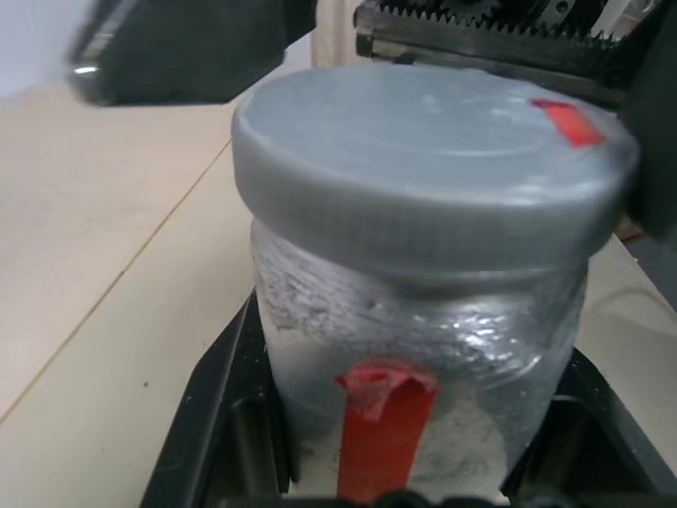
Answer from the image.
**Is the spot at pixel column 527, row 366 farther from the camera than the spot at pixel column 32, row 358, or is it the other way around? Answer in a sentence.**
I think the spot at pixel column 32, row 358.

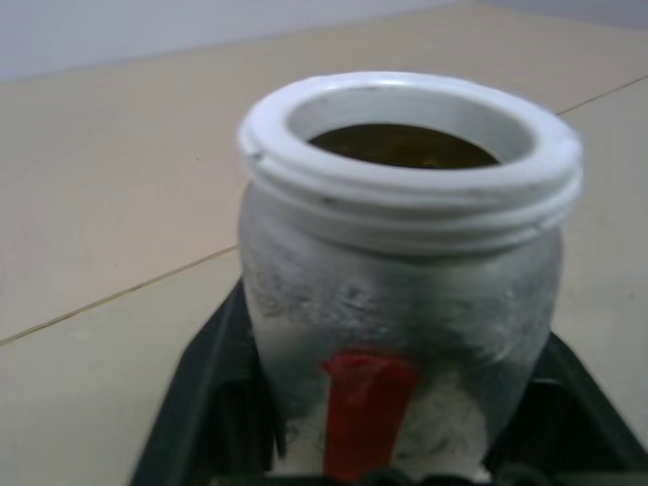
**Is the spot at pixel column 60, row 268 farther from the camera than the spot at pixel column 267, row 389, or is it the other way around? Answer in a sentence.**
I think the spot at pixel column 60, row 268.

